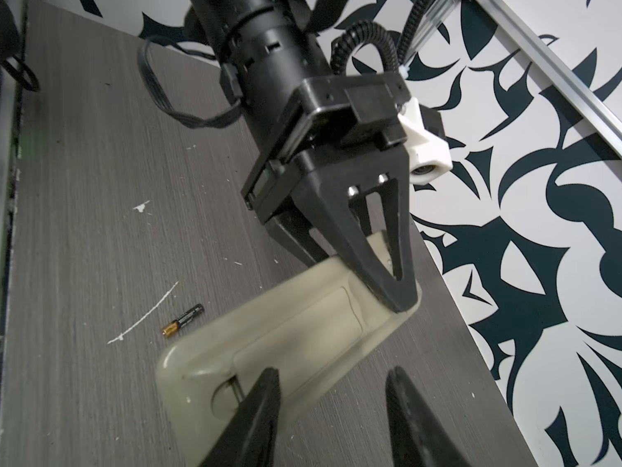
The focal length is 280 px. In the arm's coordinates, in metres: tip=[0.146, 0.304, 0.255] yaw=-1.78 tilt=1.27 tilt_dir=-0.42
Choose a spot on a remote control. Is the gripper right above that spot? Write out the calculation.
Remote control: pixel (300, 336)
Spot straight below the gripper: (298, 396)
Error right in the picture ≈ -0.004 m
Error up in the picture ≈ 0.019 m
Picture right, in the arm's axes = (cos(yaw), sin(yaw)) = (cos(-1.78), sin(-1.78)) = (-0.208, -0.978)
Picture up, in the arm's axes = (-sin(yaw), cos(yaw)) = (0.978, -0.208)
Move = error right * picture right + error up * picture up = -0.004 * (-0.208, -0.978) + 0.019 * (0.978, -0.208) = (0.019, 0.000) m
New position = tip + move = (0.146, 0.304) + (0.019, 0.000) = (0.165, 0.304) m
Length of the move = sqrt(0.019^2 + 0.000^2) = 0.019 m
Lined up (within 0.02 m)? 0.019 < 0.02, so yes
